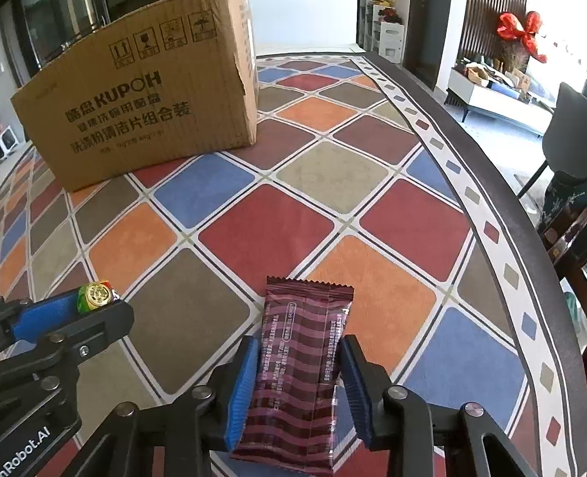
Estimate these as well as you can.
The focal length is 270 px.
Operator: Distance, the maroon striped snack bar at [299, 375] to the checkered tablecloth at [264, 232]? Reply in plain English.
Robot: The estimated distance from the checkered tablecloth at [264, 232] to the maroon striped snack bar at [299, 375] is 9.1 centimeters.
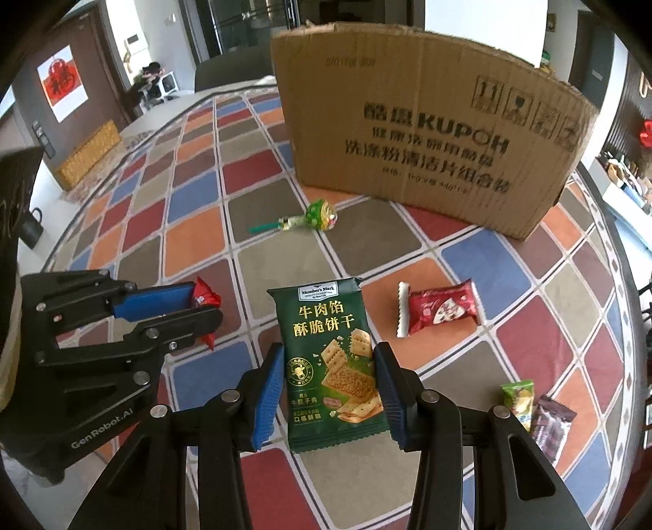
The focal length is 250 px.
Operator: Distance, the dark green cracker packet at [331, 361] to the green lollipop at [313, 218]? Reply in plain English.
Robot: The estimated distance from the green lollipop at [313, 218] to the dark green cracker packet at [331, 361] is 11.6 centimeters.
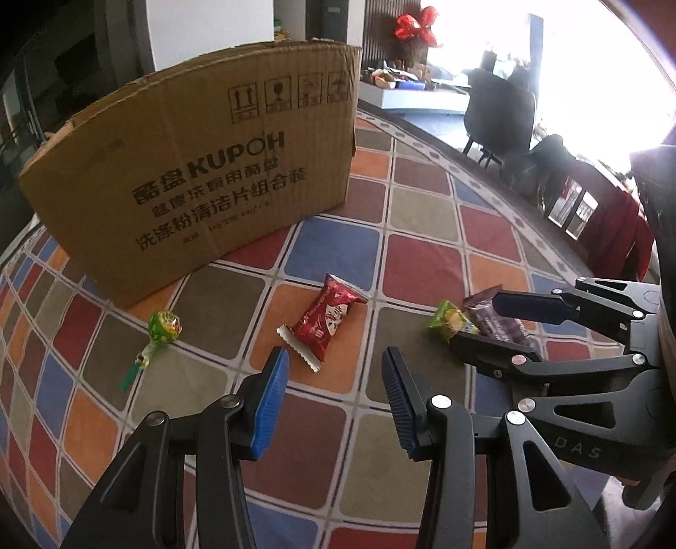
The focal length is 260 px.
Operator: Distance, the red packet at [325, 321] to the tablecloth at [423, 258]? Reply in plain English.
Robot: The estimated distance from the tablecloth at [423, 258] to the red packet at [325, 321] is 10.6 centimeters.
